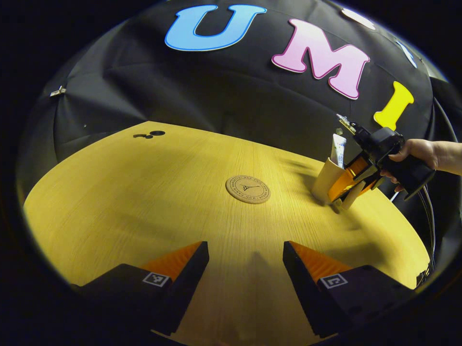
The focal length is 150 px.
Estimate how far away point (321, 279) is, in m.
0.068
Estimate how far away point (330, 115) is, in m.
0.480
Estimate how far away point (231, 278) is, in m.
0.133
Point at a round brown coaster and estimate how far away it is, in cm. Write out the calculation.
Location: (247, 188)
Endpoints: (226, 182), (269, 196)
Size in pixels = sqrt((269 - 226)**2 + (196 - 182)**2) = 45 px
Real size ~ 8.9 cm
Distance from the camera = focal length * real size / size in pixels = 150 * 8.9 / 45 = 29.7 cm
